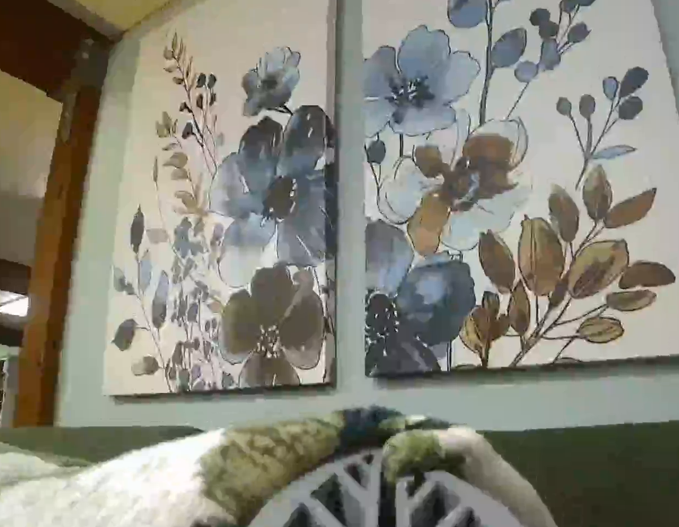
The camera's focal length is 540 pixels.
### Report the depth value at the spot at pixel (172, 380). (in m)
That's 1.36 metres.

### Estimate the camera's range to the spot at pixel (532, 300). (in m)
It's roughly 0.88 metres from the lens.

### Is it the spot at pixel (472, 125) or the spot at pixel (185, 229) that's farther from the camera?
The spot at pixel (185, 229), it's more distant.

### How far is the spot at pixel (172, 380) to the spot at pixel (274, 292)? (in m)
Around 0.39 metres.

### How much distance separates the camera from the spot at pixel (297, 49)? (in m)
About 1.38 metres.

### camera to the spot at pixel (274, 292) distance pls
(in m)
I'd estimate 1.23 metres.

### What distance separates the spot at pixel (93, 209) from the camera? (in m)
The depth is 1.87 metres.

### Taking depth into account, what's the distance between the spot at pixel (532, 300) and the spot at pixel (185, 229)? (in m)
~0.96 metres

